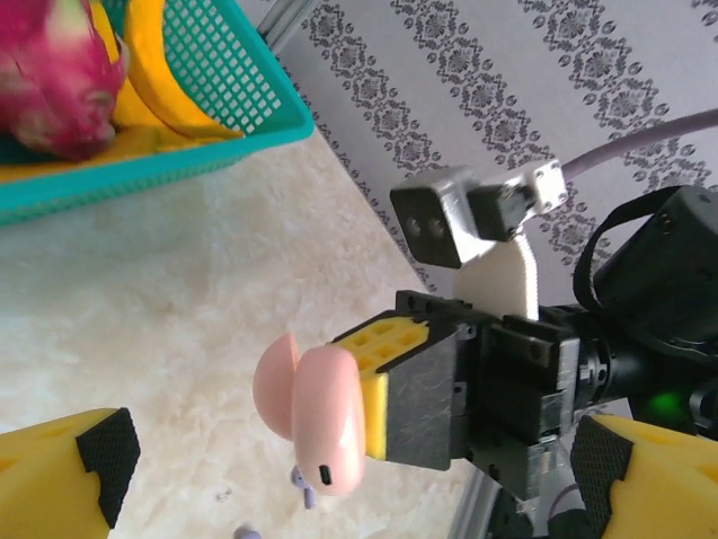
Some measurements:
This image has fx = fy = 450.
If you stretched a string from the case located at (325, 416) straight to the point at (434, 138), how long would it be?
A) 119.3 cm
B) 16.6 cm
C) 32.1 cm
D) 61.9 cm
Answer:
D) 61.9 cm
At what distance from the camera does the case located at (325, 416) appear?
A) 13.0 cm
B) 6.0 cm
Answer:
A) 13.0 cm
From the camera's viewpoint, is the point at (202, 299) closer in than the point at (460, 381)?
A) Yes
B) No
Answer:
B) No
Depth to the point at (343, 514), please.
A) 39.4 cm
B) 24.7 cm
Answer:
A) 39.4 cm
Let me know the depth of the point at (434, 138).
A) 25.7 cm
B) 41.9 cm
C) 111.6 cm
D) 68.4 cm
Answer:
D) 68.4 cm
